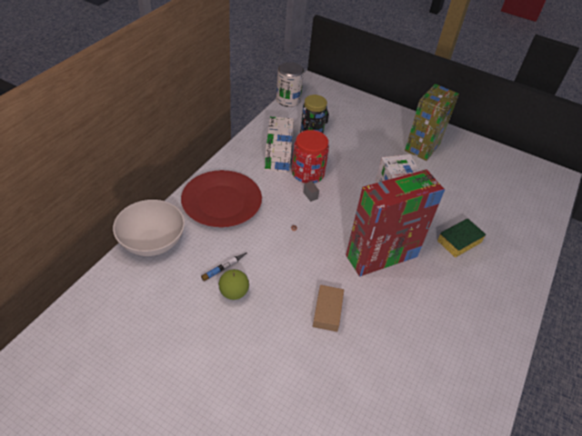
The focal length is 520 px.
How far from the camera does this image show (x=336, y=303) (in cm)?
105.5

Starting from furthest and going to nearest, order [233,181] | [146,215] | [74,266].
1. [74,266]
2. [233,181]
3. [146,215]

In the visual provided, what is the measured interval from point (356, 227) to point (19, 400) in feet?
2.29

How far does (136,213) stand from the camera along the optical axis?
3.837 ft

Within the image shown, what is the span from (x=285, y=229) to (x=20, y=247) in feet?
2.25

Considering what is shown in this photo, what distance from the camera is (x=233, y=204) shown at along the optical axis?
125.0cm

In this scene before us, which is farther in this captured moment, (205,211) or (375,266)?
(205,211)

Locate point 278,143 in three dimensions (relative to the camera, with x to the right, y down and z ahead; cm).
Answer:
(-3.1, -18.9, 131.4)

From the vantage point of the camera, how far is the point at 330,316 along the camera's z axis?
1.03 metres

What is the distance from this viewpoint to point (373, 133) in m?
1.49

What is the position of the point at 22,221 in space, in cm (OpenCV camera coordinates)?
(-66.5, 0.8, 129.2)

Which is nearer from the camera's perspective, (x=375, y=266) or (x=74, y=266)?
(x=375, y=266)

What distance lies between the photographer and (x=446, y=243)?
1.20 meters

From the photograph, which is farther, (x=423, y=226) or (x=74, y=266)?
(x=74, y=266)

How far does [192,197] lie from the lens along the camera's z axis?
124.7 cm

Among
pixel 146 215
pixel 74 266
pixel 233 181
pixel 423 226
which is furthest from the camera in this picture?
pixel 74 266

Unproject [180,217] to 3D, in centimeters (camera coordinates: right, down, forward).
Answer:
(-24.4, -0.1, 115.3)

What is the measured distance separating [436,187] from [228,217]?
0.48 meters

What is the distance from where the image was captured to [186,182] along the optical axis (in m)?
1.30

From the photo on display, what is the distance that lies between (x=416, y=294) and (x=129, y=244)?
0.63 m

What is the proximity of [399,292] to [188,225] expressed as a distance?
0.50 metres

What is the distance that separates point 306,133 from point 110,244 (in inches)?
30.77

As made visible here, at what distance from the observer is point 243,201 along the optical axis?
1.26 meters
